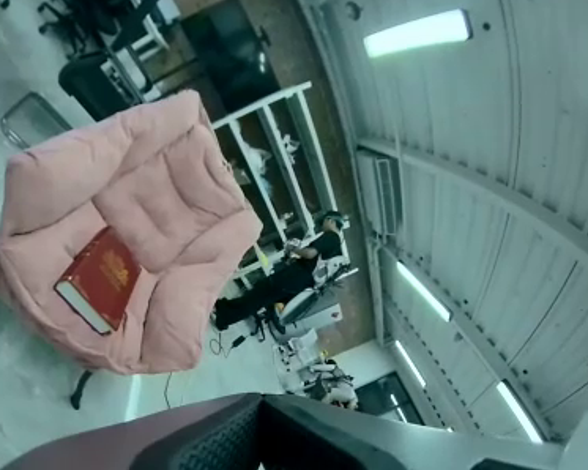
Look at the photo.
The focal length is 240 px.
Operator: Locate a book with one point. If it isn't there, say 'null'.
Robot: (x=98, y=281)
